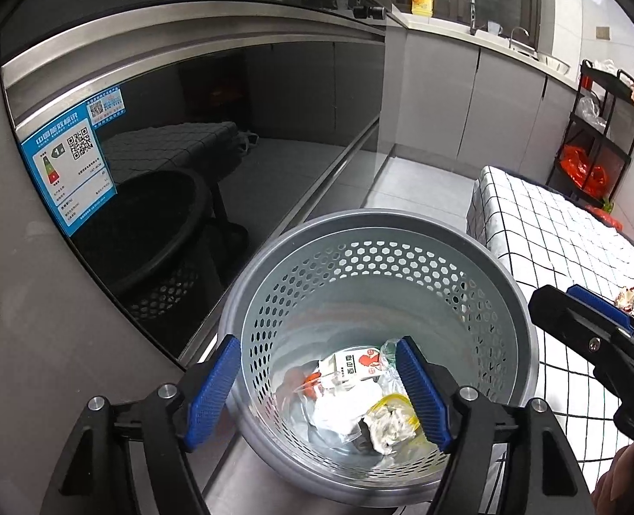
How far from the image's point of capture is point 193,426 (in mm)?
59

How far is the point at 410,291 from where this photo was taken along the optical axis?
31.7 centimetres

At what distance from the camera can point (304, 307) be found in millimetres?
314

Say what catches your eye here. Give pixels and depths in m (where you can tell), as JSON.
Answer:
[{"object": "grey perforated basket", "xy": [379, 218], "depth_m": 0.273}, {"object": "black glass oven door", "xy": [189, 154]}, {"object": "crumpled red-and-white wrapper", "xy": [626, 299]}, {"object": "black-and-white checked cloth", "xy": [557, 241]}]

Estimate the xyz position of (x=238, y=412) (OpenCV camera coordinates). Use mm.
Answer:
(-50, 98, 142)

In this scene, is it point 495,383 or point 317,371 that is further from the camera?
point 317,371

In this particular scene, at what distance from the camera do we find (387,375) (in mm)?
362

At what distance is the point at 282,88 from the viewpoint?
0.875 ft

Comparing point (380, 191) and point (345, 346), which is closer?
point (345, 346)

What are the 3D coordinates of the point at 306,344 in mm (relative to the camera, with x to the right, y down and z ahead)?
(-15, 122, 358)

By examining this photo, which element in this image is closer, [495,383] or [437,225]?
[495,383]

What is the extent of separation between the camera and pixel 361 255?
0.995 ft

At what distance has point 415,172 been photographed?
125.0 cm

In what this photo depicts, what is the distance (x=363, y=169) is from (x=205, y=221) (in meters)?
0.66

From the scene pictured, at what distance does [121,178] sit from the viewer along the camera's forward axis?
0.13 metres

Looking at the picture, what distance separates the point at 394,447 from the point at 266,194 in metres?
0.38

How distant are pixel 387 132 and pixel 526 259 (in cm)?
90.5

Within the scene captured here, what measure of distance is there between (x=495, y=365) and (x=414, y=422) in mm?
172
